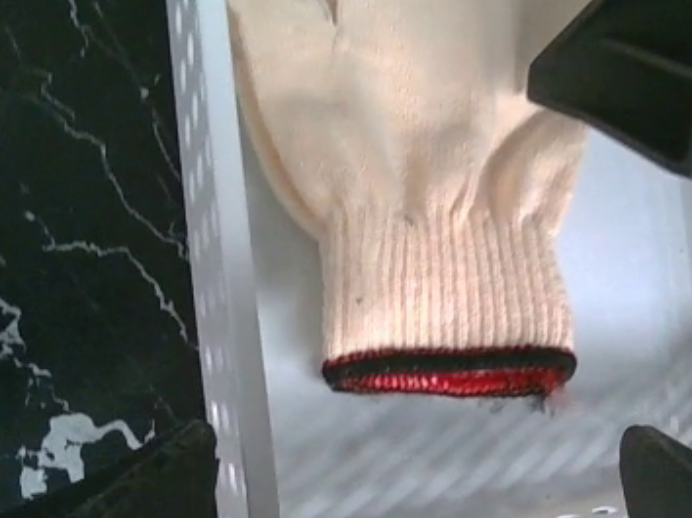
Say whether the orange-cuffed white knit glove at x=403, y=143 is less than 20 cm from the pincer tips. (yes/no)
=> yes
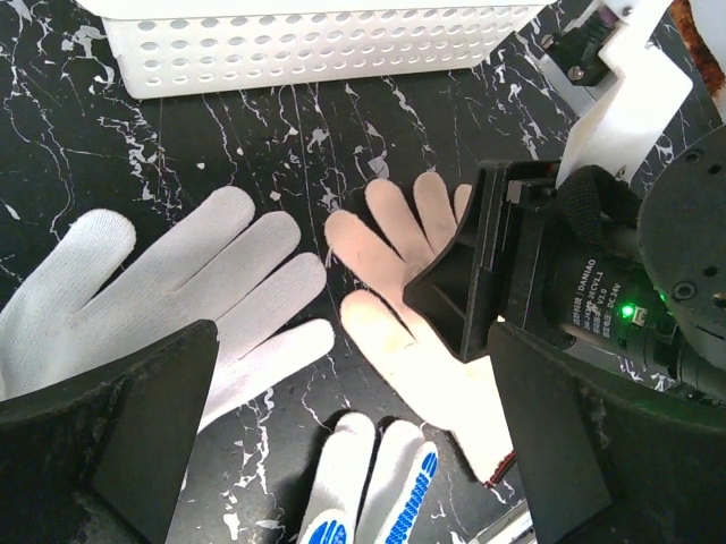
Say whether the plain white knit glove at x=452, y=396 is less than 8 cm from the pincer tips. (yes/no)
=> no
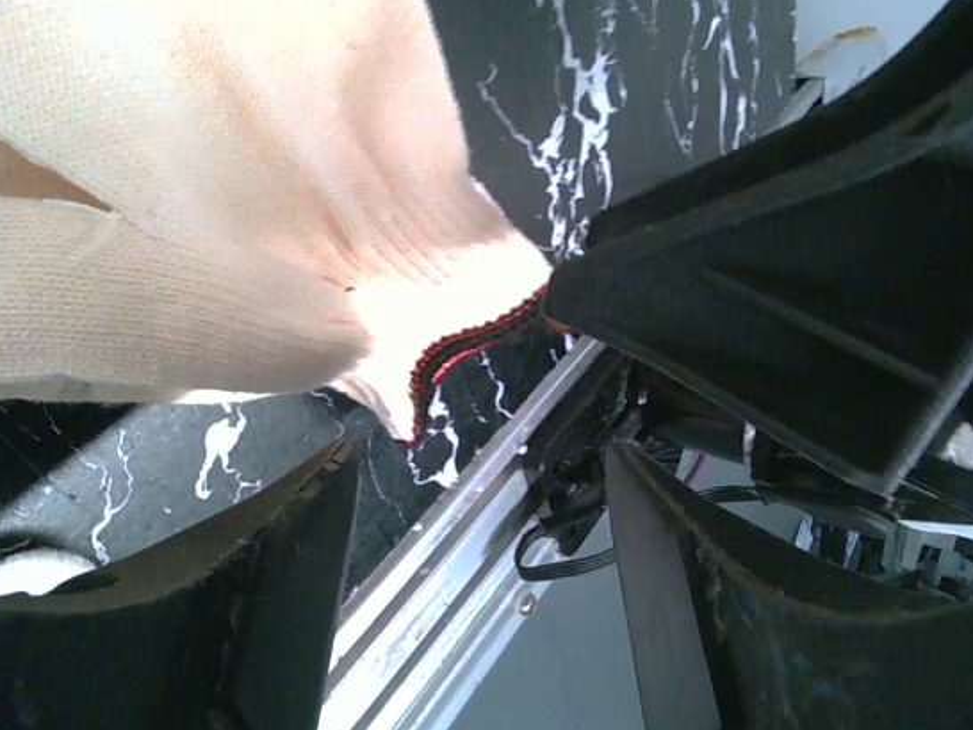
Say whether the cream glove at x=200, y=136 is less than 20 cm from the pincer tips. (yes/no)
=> yes
